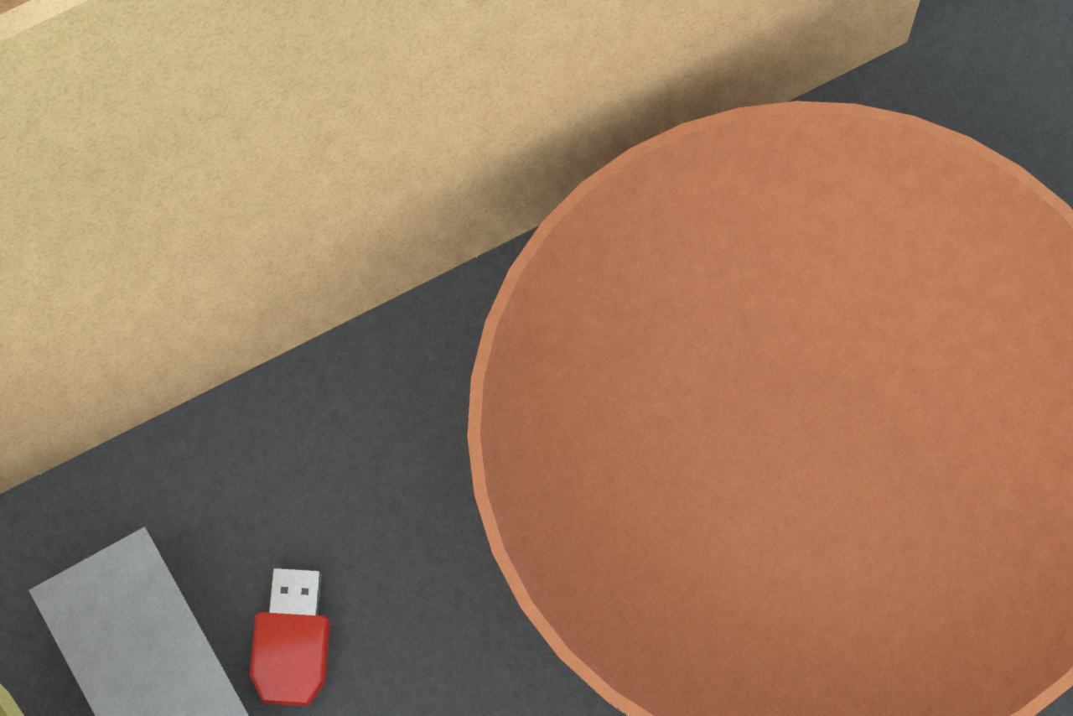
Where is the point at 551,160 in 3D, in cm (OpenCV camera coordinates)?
(0.4, -5.0, 65.0)

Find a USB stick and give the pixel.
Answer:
(291, 640)

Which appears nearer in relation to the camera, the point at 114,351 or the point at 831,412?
the point at 114,351

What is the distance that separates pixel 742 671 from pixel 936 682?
4.8 centimetres

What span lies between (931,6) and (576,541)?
7.35 inches

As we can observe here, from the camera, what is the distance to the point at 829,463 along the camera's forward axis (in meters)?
0.662

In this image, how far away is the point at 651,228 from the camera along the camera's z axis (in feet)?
2.143

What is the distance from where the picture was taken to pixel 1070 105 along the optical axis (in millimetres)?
699

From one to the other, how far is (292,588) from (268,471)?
0.034 metres

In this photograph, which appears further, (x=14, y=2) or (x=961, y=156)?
(x=14, y=2)

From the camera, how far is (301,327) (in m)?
0.666

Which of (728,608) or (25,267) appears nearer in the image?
(25,267)

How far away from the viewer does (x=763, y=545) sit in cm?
65.5

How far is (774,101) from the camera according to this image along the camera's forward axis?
0.693m

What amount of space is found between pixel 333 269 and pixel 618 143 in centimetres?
8.2

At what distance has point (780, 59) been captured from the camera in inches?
26.30

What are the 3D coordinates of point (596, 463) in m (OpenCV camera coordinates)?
(0.015, 0.027, 0.655)

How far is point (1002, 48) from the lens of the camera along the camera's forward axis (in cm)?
70.4
